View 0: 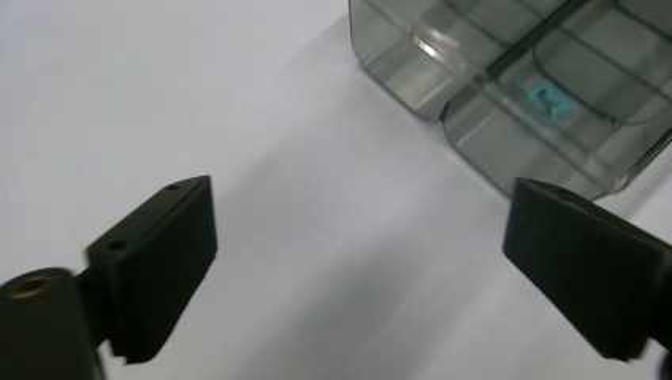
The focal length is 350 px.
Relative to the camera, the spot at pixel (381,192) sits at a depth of 15.6 centimetres.
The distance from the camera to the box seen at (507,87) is 16.8 centimetres.
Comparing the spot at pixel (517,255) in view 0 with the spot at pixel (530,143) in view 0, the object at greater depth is the spot at pixel (530,143) in view 0.
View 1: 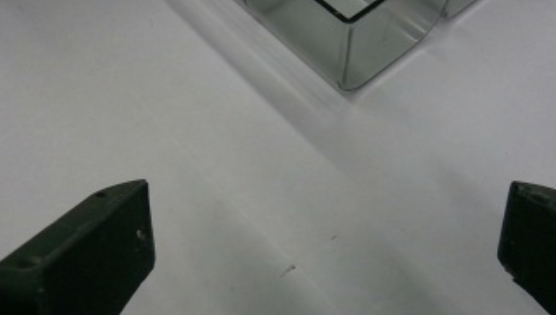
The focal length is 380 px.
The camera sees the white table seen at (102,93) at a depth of 16.8 centimetres.
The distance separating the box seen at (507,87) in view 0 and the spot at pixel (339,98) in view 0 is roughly 8.3 centimetres.
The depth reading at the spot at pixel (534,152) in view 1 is 13.9 centimetres.
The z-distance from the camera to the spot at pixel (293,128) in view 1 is 15.2 centimetres.
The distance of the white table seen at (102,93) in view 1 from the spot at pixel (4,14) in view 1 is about 8.0 centimetres.
